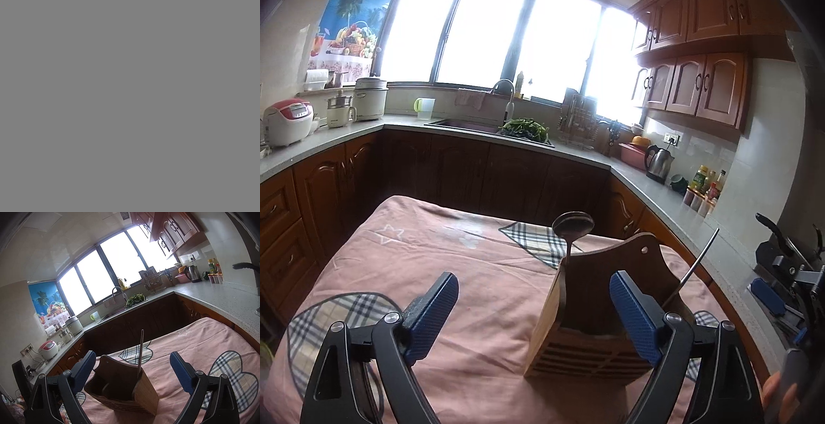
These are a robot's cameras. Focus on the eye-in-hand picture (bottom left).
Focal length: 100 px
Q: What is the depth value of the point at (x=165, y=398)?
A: 20.8cm
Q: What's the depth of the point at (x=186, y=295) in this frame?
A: 73.9cm
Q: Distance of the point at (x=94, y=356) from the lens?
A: 10.7cm
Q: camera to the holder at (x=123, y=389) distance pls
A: 18.3cm
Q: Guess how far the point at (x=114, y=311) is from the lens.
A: 172.3cm
